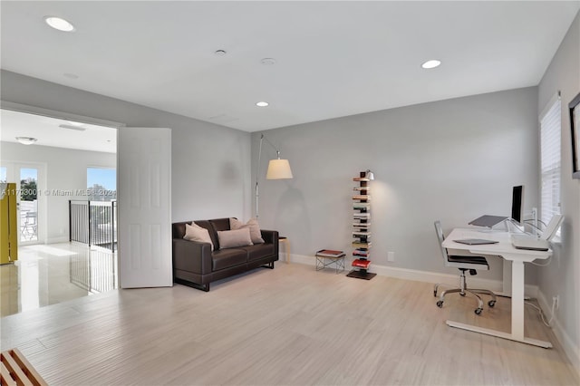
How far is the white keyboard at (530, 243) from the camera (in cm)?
240.8
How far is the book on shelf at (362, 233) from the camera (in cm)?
453.1
